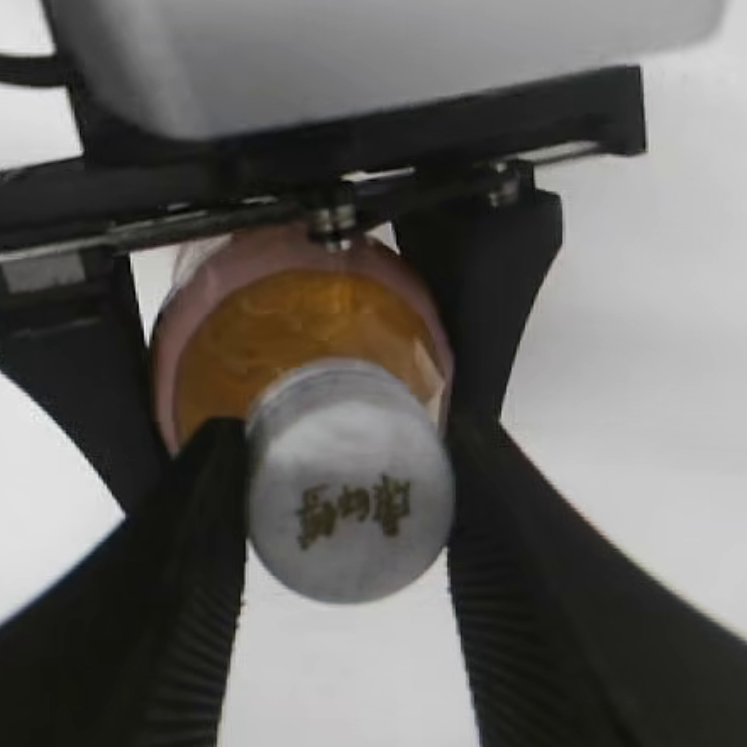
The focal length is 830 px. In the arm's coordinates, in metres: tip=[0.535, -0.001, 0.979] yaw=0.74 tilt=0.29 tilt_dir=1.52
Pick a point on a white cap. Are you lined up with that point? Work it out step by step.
White cap: pixel (348, 502)
Going straight down, the gripper lands at: (351, 484)
Error right in the picture ≈ -0.003 m
Error up in the picture ≈ 0.004 m
Picture right, in the arm's axes = (cos(yaw), sin(yaw)) = (cos(0.74), sin(0.74)) = (0.738, 0.674)
Picture up, in the arm's axes = (-sin(yaw), cos(yaw)) = (-0.674, 0.738)
Move = error right × picture right + error up × picture up = -0.003 × (0.738, 0.674) + 0.004 × (-0.674, 0.738) = (-0.005, 0.001) m
Goal = tip + move = (0.535, -0.001) + (-0.005, 0.001) = (0.530, 0.000) m
Length of the move = √((-0.005)² + 0.001²) = 0.005 m
Lined up (within 0.02 m)? 0.005 < 0.02, so yes
